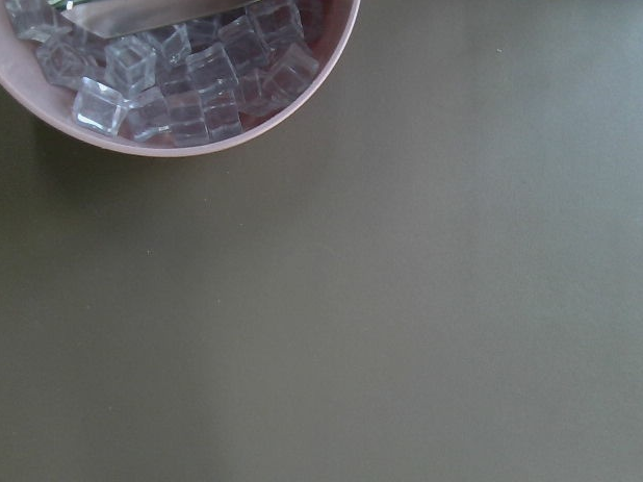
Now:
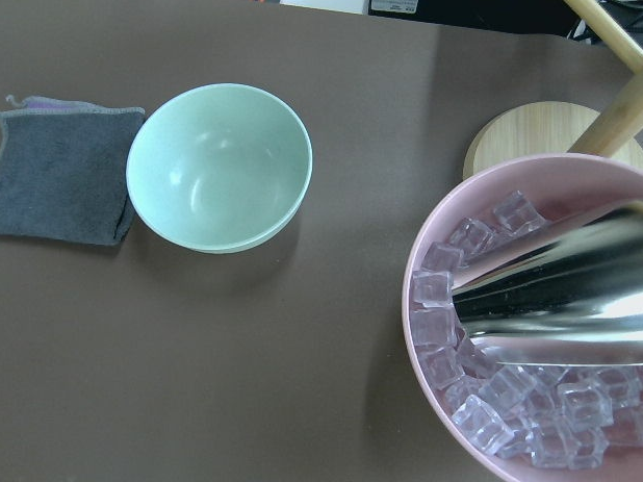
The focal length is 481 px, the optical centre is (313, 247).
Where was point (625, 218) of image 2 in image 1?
out of view
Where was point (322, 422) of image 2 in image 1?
out of view
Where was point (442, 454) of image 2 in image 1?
[123, 166]
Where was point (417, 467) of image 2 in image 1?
[100, 183]
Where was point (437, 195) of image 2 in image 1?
out of view
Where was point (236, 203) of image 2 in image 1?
out of view
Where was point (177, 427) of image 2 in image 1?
out of view
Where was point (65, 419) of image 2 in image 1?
out of view
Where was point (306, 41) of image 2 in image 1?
out of view
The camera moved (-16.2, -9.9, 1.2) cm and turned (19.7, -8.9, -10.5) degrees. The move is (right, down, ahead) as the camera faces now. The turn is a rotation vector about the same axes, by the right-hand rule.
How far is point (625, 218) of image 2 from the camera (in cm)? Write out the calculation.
Same point in image 1: out of view, so can't triangulate
Depth ~ 26.6 cm
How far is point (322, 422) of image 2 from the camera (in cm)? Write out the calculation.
Same point in image 1: out of view, so can't triangulate
Depth ~ 33.8 cm
